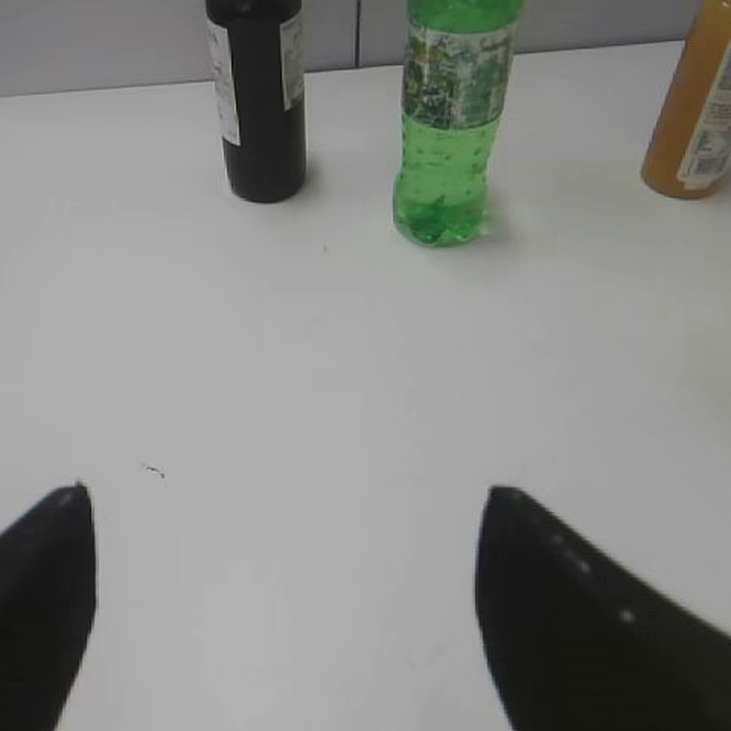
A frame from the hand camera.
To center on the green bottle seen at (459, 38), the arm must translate right.
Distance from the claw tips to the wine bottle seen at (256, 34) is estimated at 38 centimeters.
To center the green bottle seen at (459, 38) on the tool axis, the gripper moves 9 centimeters to the right and 8 centimeters up.
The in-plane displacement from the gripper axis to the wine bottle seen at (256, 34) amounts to 1 centimeter to the left and 9 centimeters up.
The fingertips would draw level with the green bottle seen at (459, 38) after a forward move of 31 centimeters.
